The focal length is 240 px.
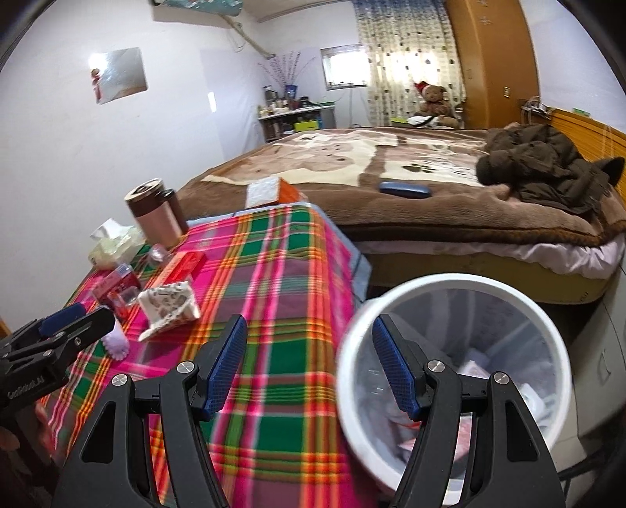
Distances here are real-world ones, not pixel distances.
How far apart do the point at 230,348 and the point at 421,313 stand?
24.0 cm

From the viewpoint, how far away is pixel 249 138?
2.114 metres

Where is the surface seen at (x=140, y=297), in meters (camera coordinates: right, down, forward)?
(-0.207, 0.047, 0.247)

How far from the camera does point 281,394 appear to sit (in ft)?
0.578

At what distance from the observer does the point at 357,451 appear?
0.124 m

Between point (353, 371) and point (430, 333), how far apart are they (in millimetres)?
159

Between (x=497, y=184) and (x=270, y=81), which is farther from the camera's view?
(x=270, y=81)

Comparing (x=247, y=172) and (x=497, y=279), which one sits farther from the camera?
(x=247, y=172)

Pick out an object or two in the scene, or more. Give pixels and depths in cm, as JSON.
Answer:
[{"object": "crumpled patterned wrapper", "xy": [170, 304], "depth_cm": 25.2}, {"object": "white bin", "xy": [508, 332], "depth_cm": 20.3}]

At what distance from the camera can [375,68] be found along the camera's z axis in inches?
69.80

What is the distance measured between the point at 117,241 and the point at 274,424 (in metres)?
0.473

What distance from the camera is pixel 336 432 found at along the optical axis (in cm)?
14.6

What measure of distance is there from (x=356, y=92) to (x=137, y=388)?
2775mm

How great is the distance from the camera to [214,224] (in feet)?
1.478

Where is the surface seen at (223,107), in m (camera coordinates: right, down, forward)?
(-0.731, -1.336, 1.714)

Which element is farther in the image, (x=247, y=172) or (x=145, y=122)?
(x=145, y=122)

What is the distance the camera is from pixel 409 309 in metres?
0.251

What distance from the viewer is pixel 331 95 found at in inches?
85.72
